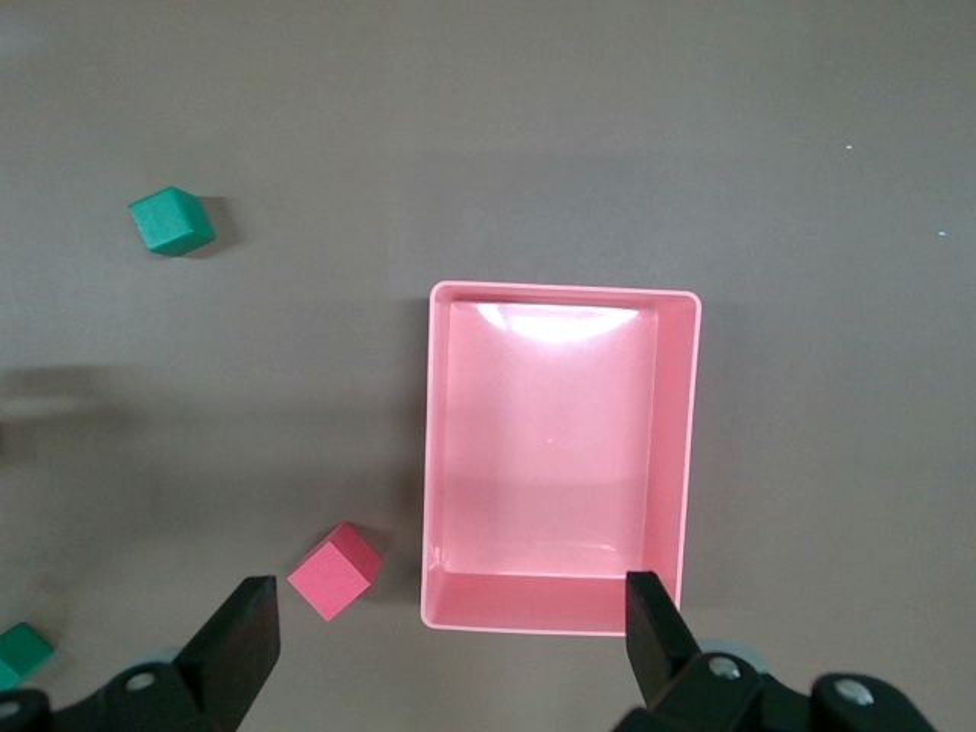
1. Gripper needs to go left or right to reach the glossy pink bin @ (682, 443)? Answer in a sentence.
From the hand's current position, the glossy pink bin @ (682, 443) is to the right.
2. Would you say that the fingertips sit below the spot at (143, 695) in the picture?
No.
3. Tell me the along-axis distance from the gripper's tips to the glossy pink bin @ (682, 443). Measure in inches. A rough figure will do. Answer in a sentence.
Looking down the gripper's axis, the fingertips are behind the glossy pink bin @ (682, 443) by 15 inches.
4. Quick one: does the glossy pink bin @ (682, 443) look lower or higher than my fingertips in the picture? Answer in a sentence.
In the picture, the glossy pink bin @ (682, 443) appears higher than the fingertips.
